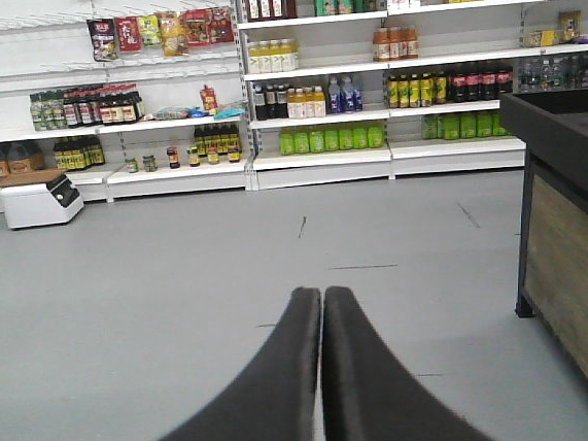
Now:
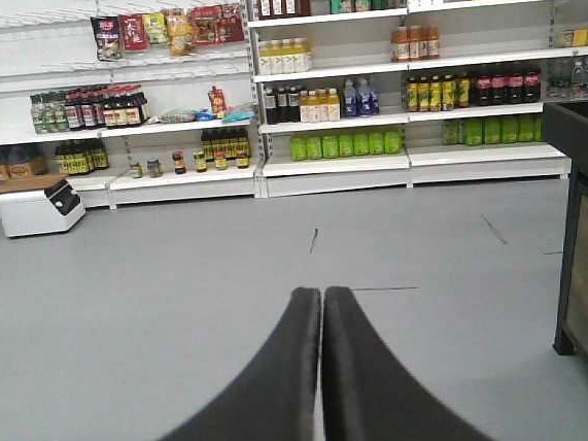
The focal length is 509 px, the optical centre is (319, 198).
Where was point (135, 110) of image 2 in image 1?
[130, 108]
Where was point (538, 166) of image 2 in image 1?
[511, 158]
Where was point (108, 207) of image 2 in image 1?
[105, 200]
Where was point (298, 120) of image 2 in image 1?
[286, 116]
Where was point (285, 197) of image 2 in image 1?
[275, 189]
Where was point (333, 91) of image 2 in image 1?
[318, 89]
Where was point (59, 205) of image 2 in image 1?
[59, 198]
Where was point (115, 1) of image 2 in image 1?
[111, 4]
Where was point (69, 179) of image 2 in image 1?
[68, 174]
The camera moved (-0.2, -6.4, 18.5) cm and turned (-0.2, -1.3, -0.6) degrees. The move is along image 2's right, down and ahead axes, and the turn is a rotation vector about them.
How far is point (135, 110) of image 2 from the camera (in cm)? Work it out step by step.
Same point in image 1: (130, 108)
Lens distortion: small
With the camera's turn undone = (130, 108) rotated by (0.2, 1.3, 0.6) degrees = (144, 105)
Disparity in x = 144 - 135 = 9 px, too small to triangulate
Depth by eye ~ 305.8 cm
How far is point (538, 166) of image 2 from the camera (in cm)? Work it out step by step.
Same point in image 1: (511, 158)
Lens distortion: small
With the camera's turn undone = (511, 158) rotated by (0.2, 1.3, 0.6) degrees = (525, 158)
Disparity in x = 525 - 538 = -13 px
Pixels from centre = 525 - 319 = 206 px
Depth = (focal length * move right - pixels from centre * move ahead) / disparity = (509 * (-0.2) - 206 * 18.5) / (-13) = (-101.8 - 3811) / (-13) = -3912.8 / (-13) = 301.0 cm
